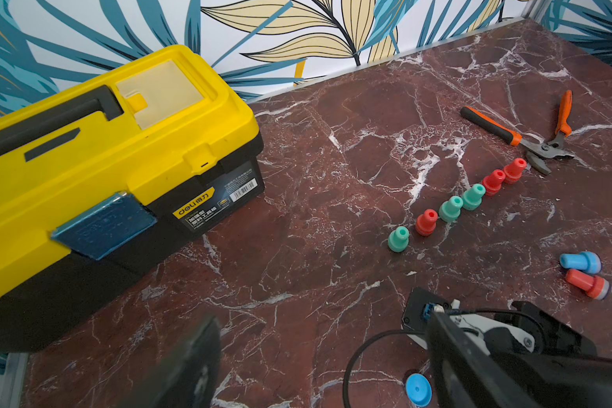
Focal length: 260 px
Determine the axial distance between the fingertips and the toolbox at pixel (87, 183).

Close to 0.144 m.

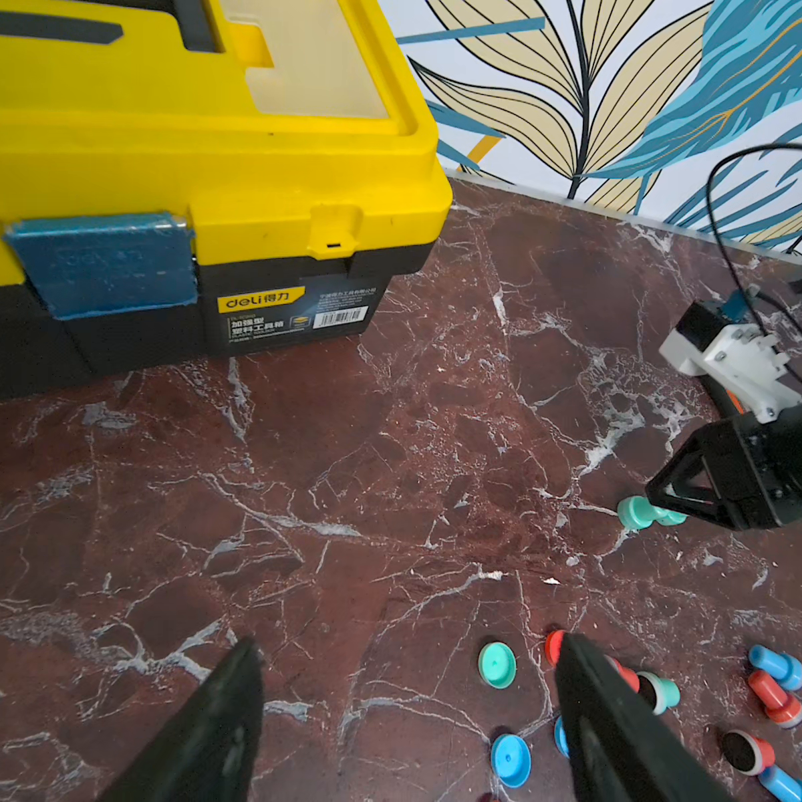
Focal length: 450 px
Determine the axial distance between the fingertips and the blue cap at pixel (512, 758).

Close to 0.105 m.

